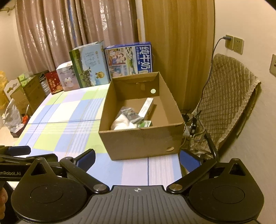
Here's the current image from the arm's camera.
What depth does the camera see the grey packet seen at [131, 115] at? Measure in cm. About 45.2 centimetres from the camera.
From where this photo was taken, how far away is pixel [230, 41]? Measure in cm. Approximately 51.0 centimetres.
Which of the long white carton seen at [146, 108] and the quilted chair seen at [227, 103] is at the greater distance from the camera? The quilted chair, by depth.
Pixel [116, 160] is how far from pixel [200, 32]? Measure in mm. About 910 millimetres apart.
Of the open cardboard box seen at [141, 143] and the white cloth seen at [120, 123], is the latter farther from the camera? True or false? True.
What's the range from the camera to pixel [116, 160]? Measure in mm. 385 millimetres or so.
